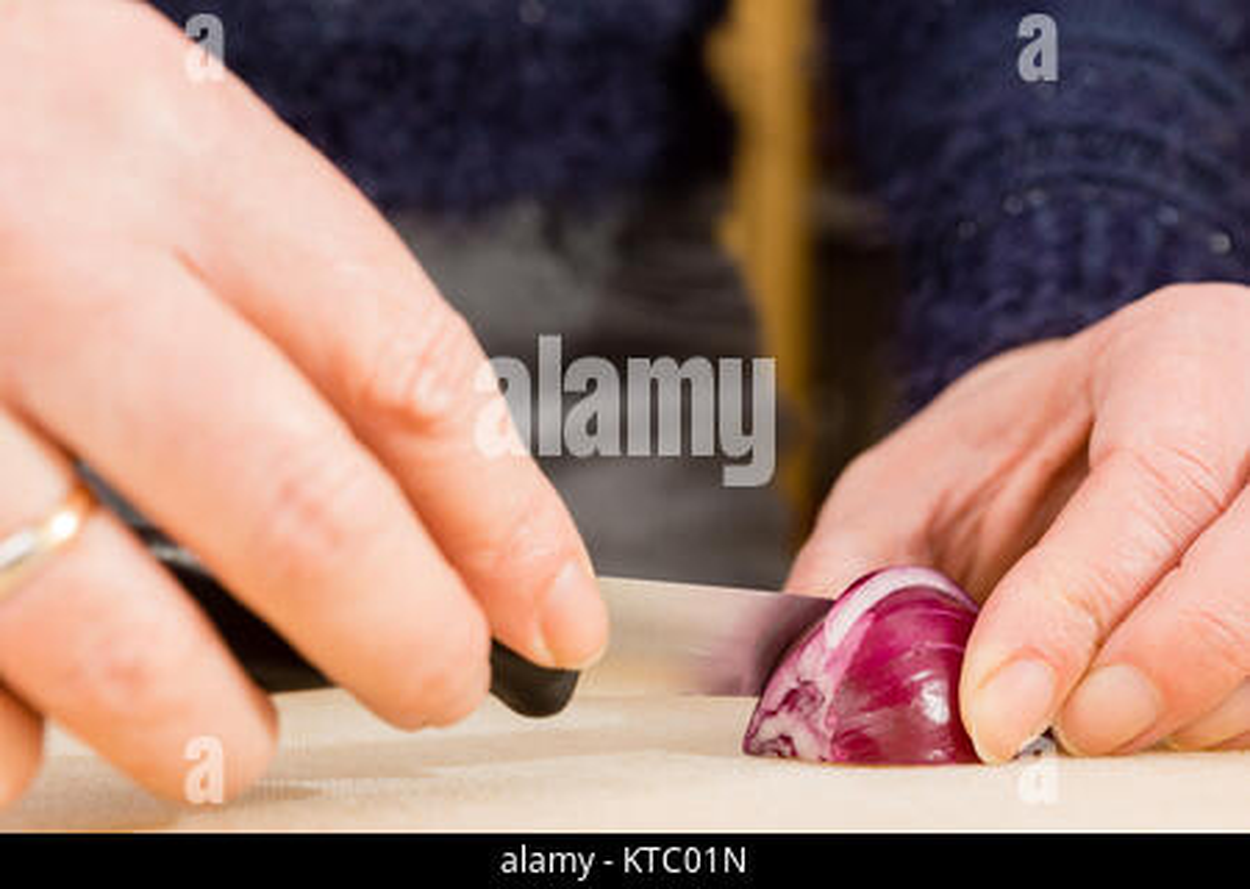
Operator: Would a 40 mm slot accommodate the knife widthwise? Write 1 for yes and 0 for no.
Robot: 1
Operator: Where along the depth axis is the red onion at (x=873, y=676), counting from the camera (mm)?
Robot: 335 mm.
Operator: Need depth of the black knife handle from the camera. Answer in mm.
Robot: 324 mm.
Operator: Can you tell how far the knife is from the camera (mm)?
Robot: 350 mm.
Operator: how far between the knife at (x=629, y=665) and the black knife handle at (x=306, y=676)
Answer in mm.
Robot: 54 mm.
